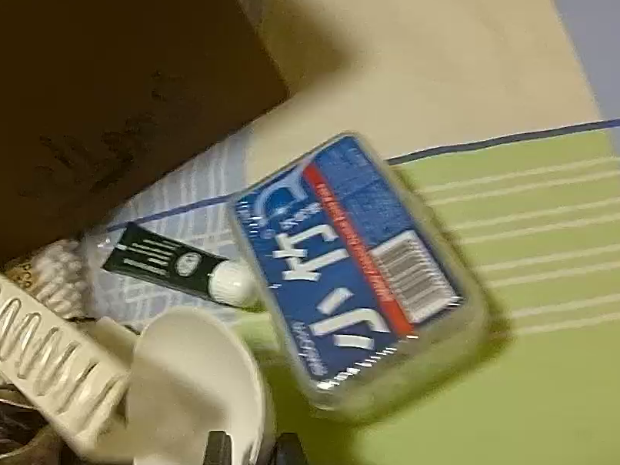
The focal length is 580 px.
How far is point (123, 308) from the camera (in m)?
0.238
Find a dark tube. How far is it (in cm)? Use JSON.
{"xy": [170, 257], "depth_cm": 22.2}
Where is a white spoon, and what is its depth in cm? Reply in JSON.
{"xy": [193, 384], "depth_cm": 14.5}
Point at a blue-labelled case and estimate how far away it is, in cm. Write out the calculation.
Location: (353, 278)
Opposite edges: (274, 325), (439, 227)
Apparent span = √((439 − 274)² + (325 − 227)²) = 192 px
True span ≈ 5.6 cm
Depth = focal length × true span ÷ apparent span = 580 × 5.6 ÷ 192 = 16.9 cm
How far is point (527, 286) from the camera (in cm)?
16.9
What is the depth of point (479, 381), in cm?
16.4
